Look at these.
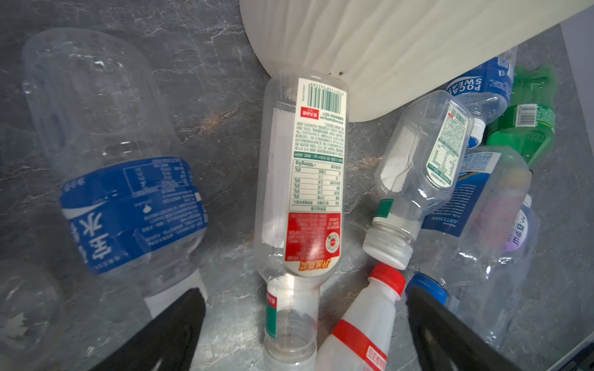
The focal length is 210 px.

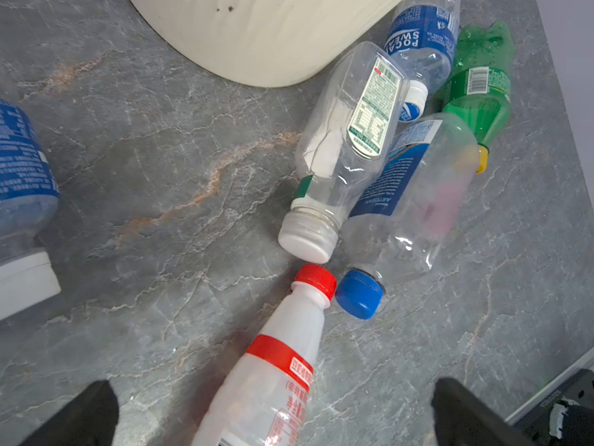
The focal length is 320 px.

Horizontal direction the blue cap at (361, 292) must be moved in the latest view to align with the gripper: left.
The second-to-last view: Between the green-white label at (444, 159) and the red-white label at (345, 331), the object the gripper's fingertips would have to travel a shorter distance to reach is the red-white label.
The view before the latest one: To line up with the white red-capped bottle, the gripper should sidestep right.
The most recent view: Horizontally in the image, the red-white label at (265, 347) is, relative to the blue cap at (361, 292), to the left.
